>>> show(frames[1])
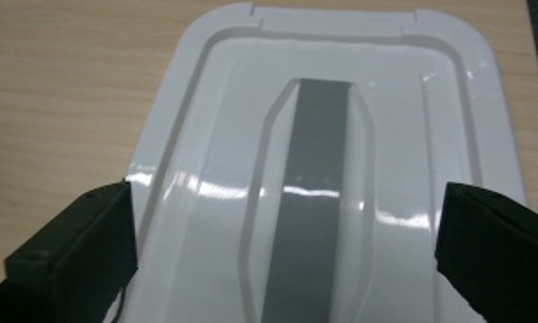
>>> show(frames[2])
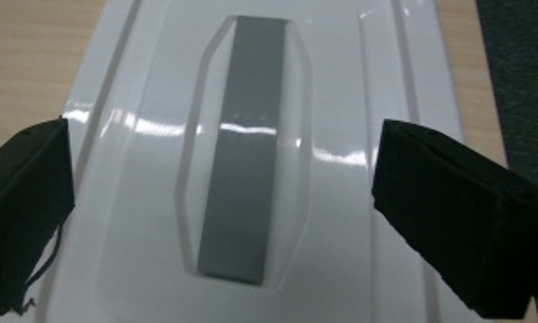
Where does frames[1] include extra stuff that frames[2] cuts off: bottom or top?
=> top
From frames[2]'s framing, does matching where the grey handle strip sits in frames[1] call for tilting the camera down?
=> no
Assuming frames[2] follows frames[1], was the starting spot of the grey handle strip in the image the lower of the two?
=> yes
